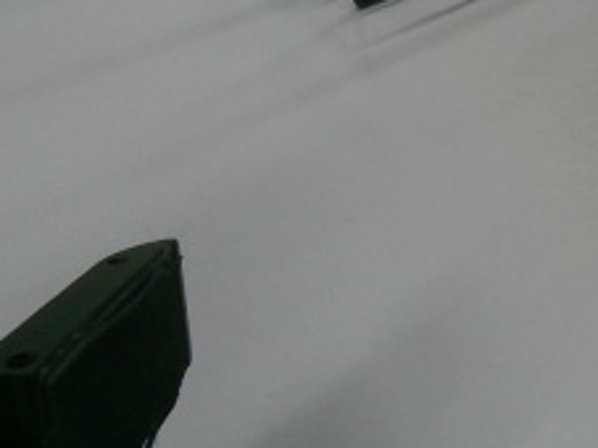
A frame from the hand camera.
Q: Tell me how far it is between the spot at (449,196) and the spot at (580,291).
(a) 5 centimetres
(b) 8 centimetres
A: a
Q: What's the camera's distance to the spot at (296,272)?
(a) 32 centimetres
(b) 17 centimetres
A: b
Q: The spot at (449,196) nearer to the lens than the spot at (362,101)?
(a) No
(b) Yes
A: b
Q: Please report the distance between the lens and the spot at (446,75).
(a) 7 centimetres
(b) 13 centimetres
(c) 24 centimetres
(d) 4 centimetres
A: c
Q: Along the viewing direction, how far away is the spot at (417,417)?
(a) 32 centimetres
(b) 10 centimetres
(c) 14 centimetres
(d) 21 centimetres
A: c
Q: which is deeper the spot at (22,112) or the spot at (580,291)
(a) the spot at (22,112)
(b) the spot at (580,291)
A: a
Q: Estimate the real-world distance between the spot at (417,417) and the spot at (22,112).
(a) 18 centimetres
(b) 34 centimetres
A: a
